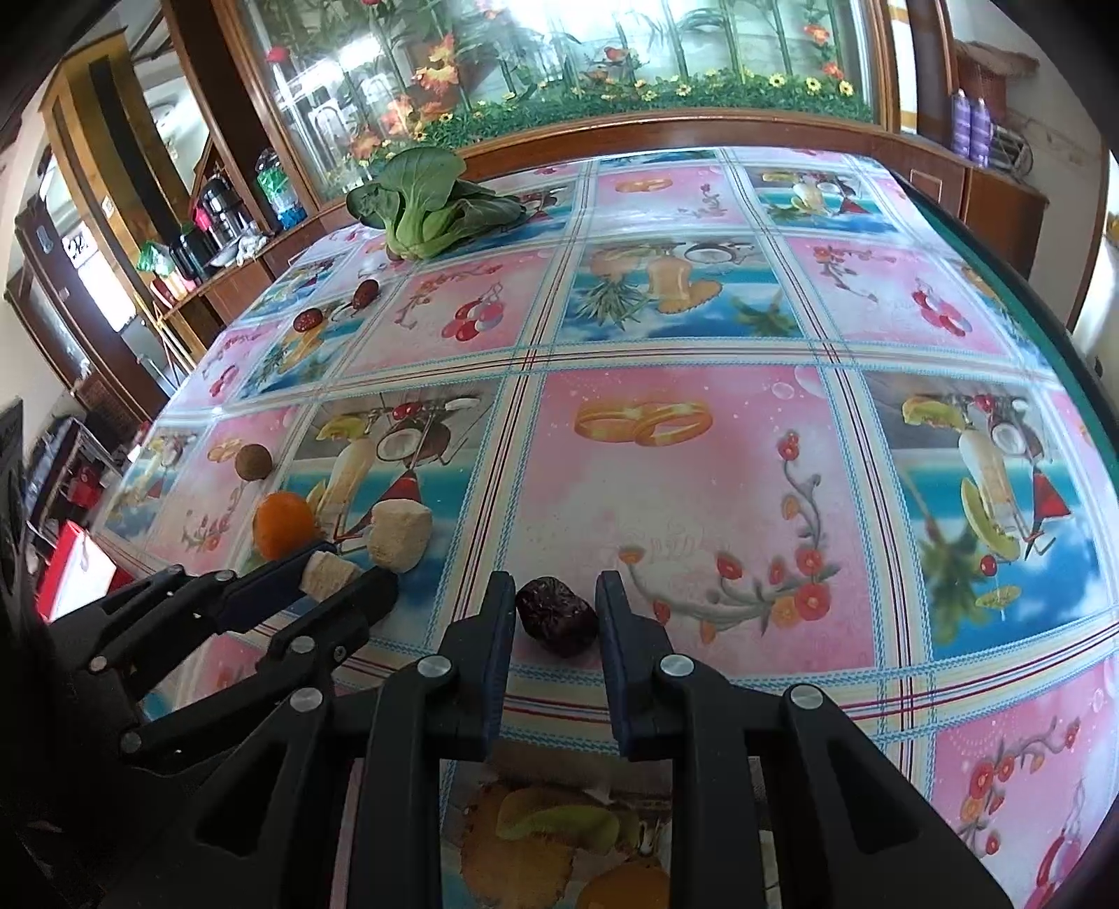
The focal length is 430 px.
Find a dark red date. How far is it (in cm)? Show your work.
Pixel: (557, 616)
Opposite edges: (521, 587), (590, 646)
Size in pixels = √((590 − 521)² + (646 − 587)²) = 91 px
Real size ≈ 2.6 cm
Depth = focal length × real size / size in pixels = 430 × 2.6 / 91 = 12.3 cm
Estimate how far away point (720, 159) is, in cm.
32.2
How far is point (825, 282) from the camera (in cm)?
19.7
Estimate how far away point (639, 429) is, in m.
0.16
